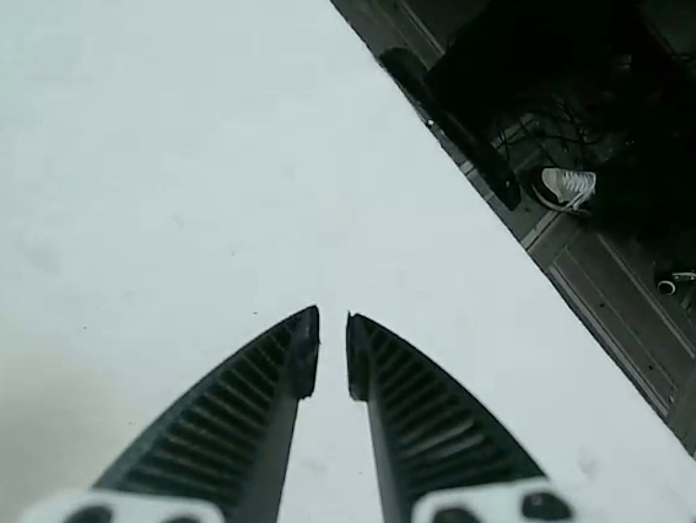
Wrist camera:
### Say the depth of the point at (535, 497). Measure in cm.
8 cm

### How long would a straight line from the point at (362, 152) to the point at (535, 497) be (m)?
0.23 m

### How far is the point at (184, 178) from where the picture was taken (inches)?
9 in

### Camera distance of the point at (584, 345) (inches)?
12 in

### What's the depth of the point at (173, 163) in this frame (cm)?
24 cm

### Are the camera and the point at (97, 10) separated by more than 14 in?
No

